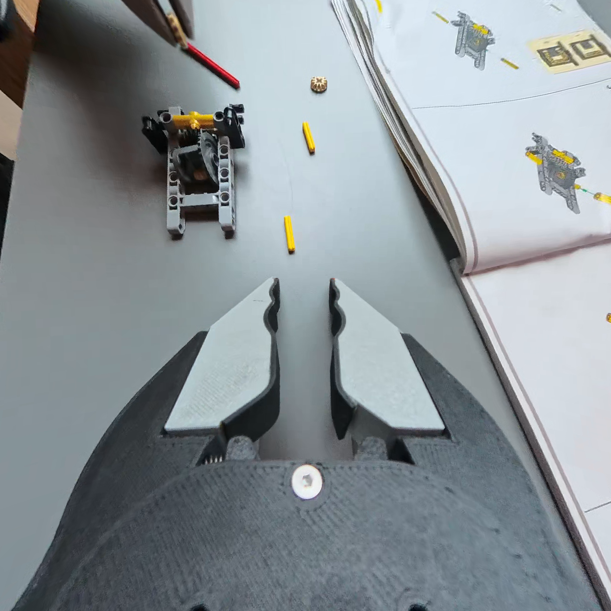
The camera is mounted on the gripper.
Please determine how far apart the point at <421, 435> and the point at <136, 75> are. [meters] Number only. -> 0.290
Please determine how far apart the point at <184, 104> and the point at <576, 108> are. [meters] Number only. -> 0.283
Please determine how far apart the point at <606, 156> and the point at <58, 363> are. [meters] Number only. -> 0.362
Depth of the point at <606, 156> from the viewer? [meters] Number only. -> 0.169
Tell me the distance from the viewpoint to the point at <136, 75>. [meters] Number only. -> 0.194
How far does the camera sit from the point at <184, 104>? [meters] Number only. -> 0.188
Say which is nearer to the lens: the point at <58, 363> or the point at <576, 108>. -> point at <58, 363>
